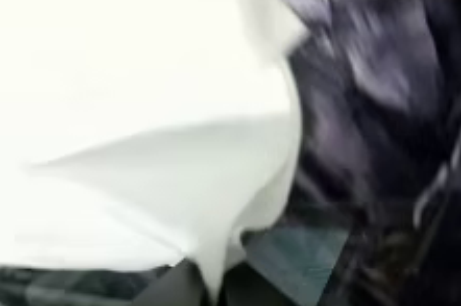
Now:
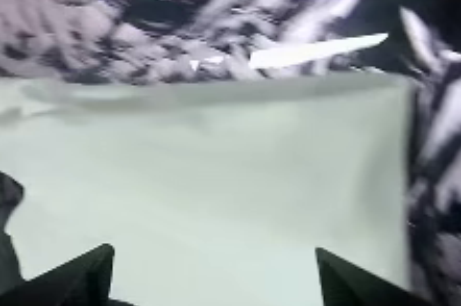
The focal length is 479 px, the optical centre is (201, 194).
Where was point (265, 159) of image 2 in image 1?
out of view
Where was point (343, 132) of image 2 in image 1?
out of view
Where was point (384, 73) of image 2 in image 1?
out of view
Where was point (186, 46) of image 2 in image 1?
out of view
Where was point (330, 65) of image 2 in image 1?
out of view
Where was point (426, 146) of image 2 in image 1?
out of view
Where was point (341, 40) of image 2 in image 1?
out of view
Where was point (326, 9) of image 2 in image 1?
out of view
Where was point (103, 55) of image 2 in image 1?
out of view
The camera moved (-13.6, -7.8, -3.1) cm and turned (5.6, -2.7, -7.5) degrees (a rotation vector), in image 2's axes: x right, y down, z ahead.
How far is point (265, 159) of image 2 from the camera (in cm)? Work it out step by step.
In image 1: out of view, so can't triangulate
Depth ≈ 29.2 cm
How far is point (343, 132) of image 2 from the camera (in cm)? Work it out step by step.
In image 1: out of view, so can't triangulate
Depth ≈ 25.5 cm
